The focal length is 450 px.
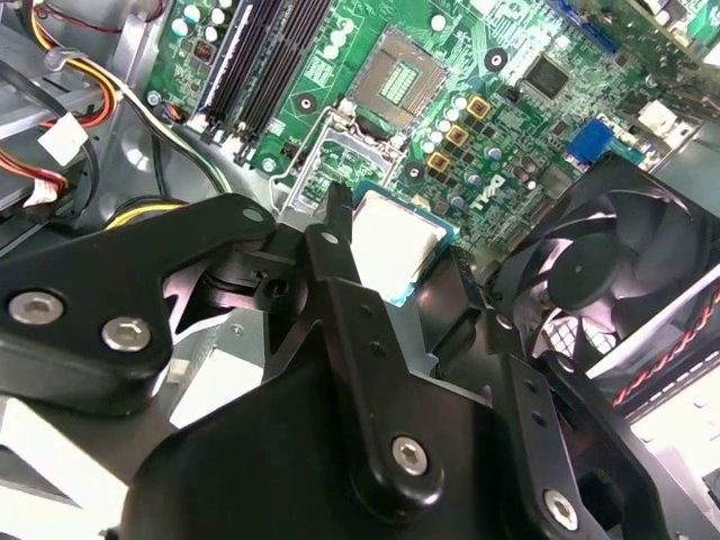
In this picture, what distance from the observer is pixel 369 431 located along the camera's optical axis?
63 millimetres

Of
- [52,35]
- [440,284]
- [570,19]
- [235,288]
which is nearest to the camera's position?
[235,288]

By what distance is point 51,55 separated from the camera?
0.692 feet

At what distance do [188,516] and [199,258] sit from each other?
0.163 ft

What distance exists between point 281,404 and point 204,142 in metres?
0.210

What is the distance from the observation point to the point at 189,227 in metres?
0.092

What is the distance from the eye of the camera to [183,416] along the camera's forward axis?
0.178 metres

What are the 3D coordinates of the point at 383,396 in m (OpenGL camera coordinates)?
(0.004, -0.020, -0.069)

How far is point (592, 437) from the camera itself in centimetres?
10.1

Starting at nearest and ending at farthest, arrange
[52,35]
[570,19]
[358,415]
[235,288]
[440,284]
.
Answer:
[358,415] < [235,288] < [440,284] < [570,19] < [52,35]

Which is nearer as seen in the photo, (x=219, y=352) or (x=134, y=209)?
(x=219, y=352)

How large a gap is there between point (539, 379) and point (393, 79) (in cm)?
19.3

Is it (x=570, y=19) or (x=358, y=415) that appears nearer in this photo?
(x=358, y=415)

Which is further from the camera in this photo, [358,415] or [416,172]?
[416,172]

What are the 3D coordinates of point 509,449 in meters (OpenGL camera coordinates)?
(0.026, -0.032, -0.077)

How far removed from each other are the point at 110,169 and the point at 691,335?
0.312 metres

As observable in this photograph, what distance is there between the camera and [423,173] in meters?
0.271

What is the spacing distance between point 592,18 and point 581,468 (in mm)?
198

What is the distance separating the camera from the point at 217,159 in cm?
27.4

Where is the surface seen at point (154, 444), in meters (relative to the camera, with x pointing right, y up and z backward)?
(-0.029, -0.025, -0.062)

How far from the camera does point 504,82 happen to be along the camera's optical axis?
0.243 m

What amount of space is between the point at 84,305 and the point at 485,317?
9.3 centimetres

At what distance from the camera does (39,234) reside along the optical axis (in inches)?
11.15
